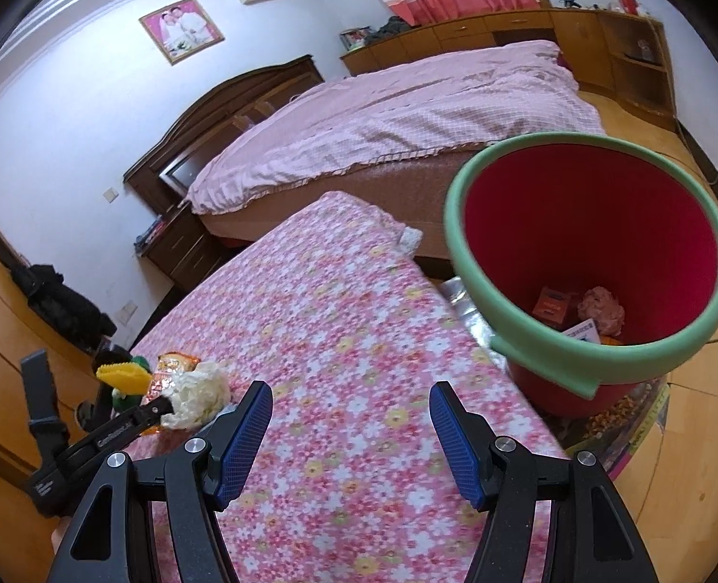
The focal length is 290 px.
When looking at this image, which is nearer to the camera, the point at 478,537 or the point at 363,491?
the point at 478,537

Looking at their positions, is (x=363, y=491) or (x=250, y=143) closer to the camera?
(x=363, y=491)

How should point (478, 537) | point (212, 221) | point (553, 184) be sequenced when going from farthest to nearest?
point (212, 221), point (553, 184), point (478, 537)

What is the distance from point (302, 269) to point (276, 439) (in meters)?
0.171

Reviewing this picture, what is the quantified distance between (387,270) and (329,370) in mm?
88

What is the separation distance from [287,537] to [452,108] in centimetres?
76.7

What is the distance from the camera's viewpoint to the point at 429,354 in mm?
167

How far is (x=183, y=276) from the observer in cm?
158.8

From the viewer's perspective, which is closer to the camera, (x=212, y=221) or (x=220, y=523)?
(x=220, y=523)

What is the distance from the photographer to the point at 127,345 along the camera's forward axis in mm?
1593

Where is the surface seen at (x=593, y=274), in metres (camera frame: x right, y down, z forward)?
(0.308, -0.027, 0.295)

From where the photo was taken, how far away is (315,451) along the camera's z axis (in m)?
0.160

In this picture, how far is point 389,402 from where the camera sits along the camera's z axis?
0.526ft

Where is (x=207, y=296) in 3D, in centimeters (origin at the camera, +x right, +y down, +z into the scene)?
(-21.1, 0.4, 37.2)

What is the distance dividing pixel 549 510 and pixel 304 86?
2999 mm

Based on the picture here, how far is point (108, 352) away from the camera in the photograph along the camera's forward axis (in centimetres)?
33.2

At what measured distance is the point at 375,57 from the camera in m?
2.400

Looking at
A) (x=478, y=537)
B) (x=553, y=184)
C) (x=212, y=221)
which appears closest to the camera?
(x=478, y=537)

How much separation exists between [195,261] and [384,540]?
1871 mm

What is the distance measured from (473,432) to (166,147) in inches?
90.89

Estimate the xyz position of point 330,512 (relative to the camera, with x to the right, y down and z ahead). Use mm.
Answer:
(-15, 122, 129)

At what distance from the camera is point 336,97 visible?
5.417 ft

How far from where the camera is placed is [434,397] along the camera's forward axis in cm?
10.7
